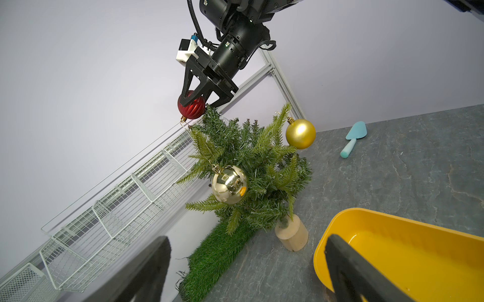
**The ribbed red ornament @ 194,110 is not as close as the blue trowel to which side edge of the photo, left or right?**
right

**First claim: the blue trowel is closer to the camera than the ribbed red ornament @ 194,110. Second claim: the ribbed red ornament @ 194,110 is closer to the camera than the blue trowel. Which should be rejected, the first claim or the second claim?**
the first claim

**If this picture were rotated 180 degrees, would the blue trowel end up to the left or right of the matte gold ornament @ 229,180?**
left

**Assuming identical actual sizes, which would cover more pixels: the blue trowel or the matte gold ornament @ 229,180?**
the matte gold ornament

